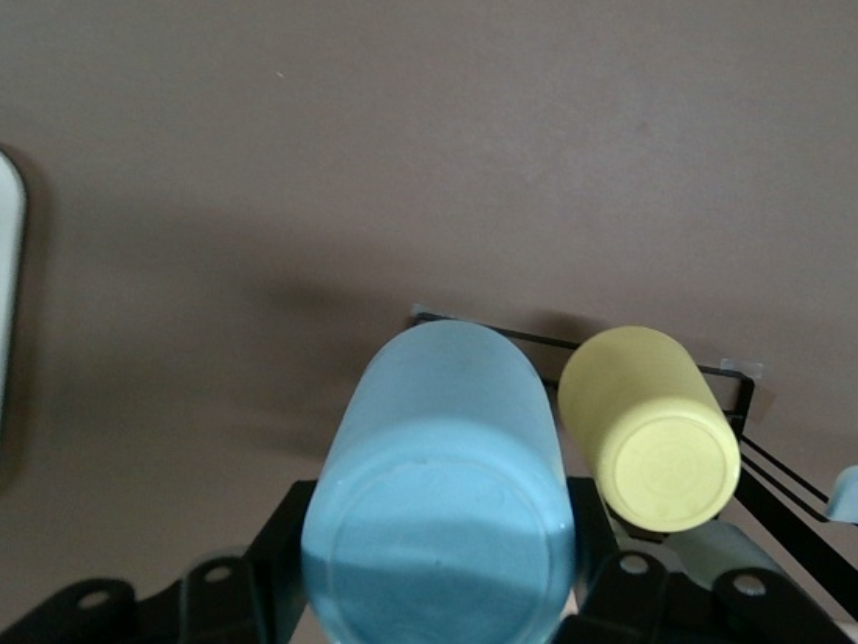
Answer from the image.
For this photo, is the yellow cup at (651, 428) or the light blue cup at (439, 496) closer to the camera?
the light blue cup
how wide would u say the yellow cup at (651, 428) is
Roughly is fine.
6cm
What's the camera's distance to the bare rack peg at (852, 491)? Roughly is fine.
26cm
